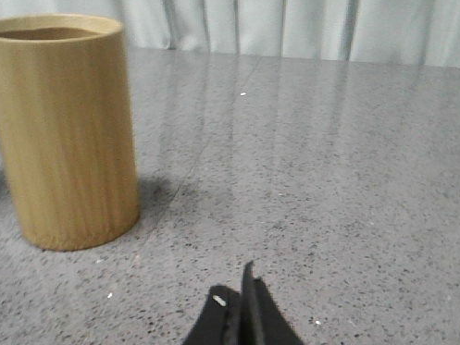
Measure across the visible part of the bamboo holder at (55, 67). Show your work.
True span ≈ 15.2 cm
Edges: (47, 14), (69, 250)
Span in the image = √((69 - 47)² + (250 - 14)²) = 237 px
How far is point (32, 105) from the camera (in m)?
0.243
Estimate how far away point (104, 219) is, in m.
0.294
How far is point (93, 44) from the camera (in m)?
0.247
